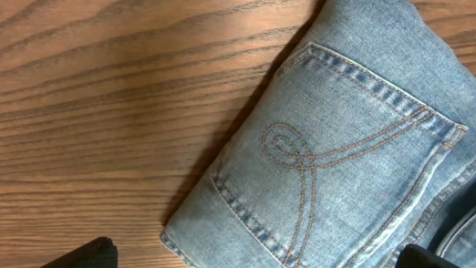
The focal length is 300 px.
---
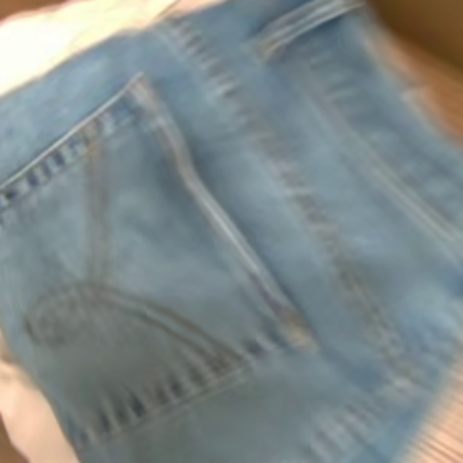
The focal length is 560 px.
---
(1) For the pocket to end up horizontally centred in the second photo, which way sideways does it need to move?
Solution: right
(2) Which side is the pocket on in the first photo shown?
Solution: right
